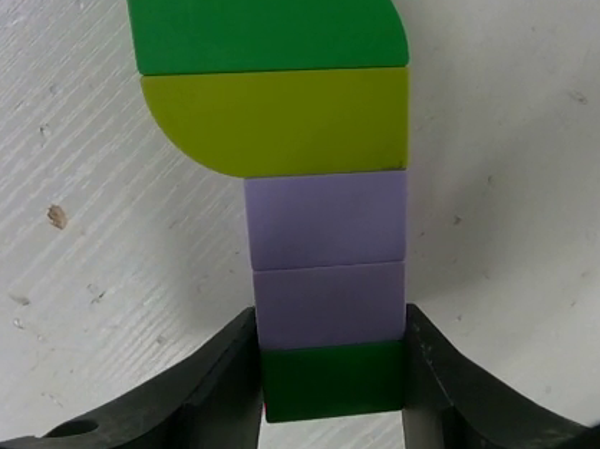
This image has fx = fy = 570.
Input: Compared to the green plastic brick at [348, 379], which way vertically is the lavender brick at [336, 220] in the image, down or up?
Output: Up.
Input: Is the lavender brick at [336, 220] wider than 30 mm across? Return a boolean.
Output: False
